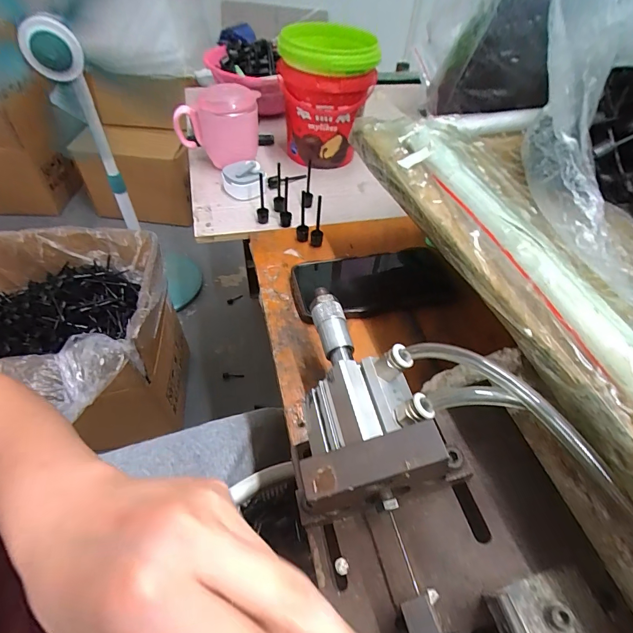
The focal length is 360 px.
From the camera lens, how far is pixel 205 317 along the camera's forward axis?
1.289 meters

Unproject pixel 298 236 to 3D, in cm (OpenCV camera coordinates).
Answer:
(-2.2, -9.6, 43.6)

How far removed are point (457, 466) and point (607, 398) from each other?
0.084 meters

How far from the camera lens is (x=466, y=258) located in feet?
0.748

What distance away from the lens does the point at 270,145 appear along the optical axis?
0.584m

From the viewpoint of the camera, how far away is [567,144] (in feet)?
0.802

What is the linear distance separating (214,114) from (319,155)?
153 mm

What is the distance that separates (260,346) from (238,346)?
7.8 cm

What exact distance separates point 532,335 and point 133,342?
2.157ft

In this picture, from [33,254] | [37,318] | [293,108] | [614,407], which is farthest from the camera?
[33,254]

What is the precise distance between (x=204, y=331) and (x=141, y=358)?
22.26 inches

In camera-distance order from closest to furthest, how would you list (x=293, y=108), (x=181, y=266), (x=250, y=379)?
(x=293, y=108) → (x=250, y=379) → (x=181, y=266)

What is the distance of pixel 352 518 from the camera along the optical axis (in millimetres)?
225

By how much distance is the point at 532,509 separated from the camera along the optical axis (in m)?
0.206

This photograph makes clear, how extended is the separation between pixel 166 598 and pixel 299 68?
52.9cm

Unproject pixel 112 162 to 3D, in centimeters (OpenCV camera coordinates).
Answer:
(-55.4, -41.8, 99.0)

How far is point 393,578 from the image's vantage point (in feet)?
0.666

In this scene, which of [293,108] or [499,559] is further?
[293,108]

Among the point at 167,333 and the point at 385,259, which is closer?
the point at 385,259

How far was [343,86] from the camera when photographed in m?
0.465

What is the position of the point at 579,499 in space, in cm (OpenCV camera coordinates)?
(15.6, 10.8, 21.6)

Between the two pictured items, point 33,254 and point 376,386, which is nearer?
point 376,386

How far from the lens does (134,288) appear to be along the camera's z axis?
0.873 metres
